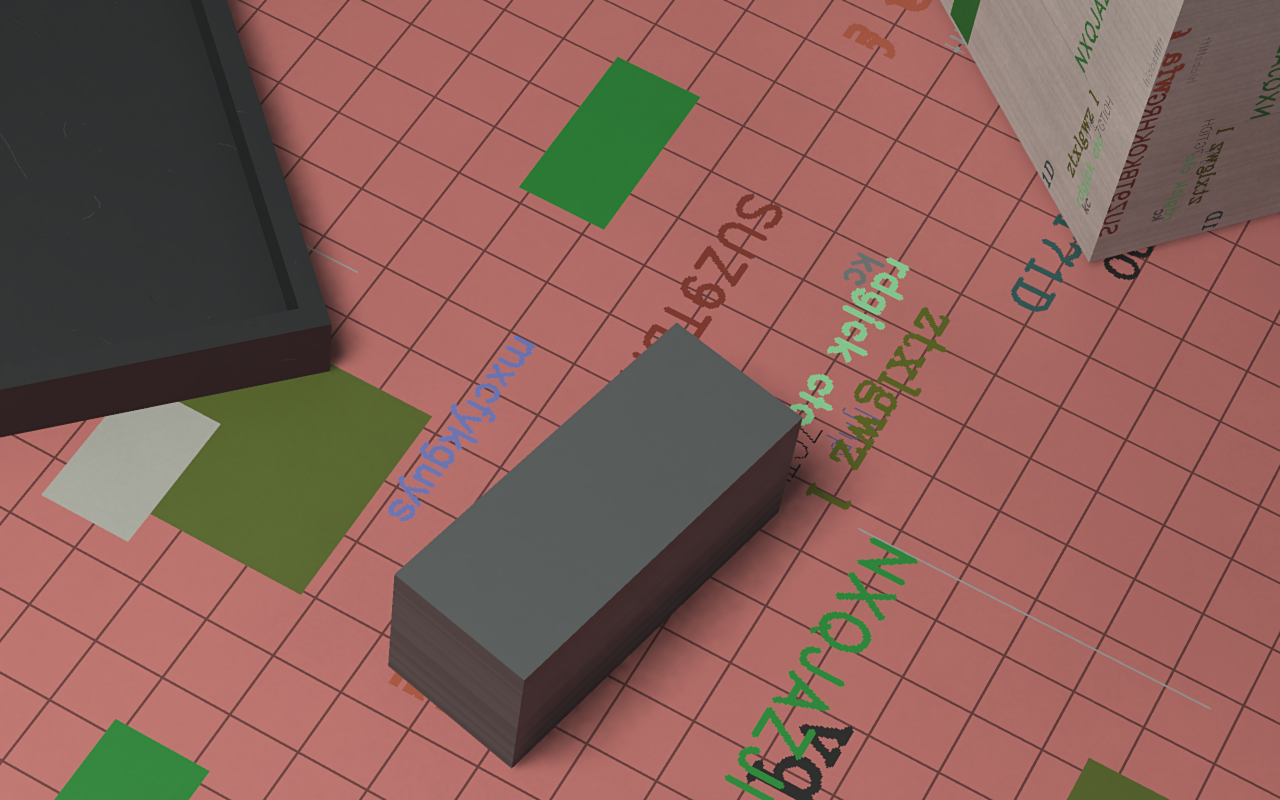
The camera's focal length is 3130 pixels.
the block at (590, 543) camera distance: 17.8 inches
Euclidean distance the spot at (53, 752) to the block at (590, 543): 3.3 inches
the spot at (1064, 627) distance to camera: 19.1 inches
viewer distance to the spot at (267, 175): 19.8 inches
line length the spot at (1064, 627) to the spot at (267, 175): 5.7 inches
